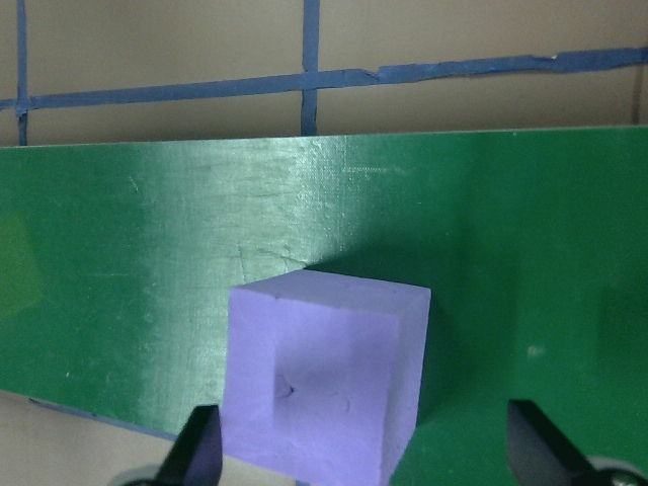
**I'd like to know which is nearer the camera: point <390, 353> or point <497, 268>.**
Point <390, 353>

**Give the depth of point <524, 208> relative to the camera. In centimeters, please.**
17.5 cm

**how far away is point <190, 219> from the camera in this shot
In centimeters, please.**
22.9 cm

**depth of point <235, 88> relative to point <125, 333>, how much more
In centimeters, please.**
4.6 cm

